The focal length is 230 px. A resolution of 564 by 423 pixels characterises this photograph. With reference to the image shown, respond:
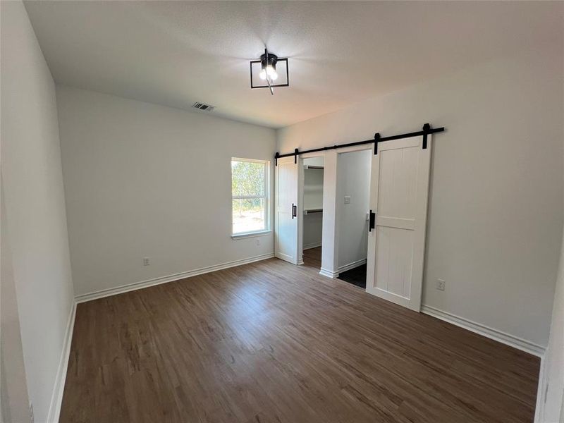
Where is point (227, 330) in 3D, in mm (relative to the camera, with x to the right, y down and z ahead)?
(-559, 1216, 2398)

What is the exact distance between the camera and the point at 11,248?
104 centimetres

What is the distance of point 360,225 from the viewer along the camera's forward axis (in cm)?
438

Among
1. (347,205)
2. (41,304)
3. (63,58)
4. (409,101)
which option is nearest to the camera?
(41,304)

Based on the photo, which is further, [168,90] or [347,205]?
[347,205]

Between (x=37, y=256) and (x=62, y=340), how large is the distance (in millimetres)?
975

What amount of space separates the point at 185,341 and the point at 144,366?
37cm

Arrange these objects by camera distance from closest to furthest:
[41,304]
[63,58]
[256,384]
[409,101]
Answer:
[41,304]
[256,384]
[63,58]
[409,101]

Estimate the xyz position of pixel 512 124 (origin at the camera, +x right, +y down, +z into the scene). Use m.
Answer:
(2.09, -0.79, 2.12)

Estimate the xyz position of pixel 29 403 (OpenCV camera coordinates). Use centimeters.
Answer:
(-110, 84, 102)

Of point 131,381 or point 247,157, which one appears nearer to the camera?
point 131,381

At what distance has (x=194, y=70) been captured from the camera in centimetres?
237

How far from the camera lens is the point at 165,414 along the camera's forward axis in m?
1.51

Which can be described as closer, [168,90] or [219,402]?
[219,402]

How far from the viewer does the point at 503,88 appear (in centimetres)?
215

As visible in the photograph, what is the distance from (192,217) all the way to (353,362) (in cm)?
301

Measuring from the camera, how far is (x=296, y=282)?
3633 millimetres

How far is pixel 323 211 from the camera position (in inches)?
155

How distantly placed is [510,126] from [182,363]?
140 inches

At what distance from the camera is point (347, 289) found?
339cm

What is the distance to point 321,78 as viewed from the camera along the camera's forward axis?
8.41 feet

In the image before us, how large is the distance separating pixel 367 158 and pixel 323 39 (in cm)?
266

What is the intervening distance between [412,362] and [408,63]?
2.70 metres
